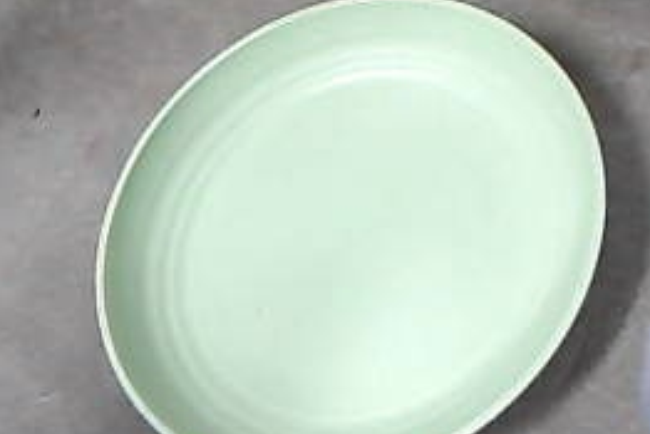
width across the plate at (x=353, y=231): 198 mm
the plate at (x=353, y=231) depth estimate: 429 mm
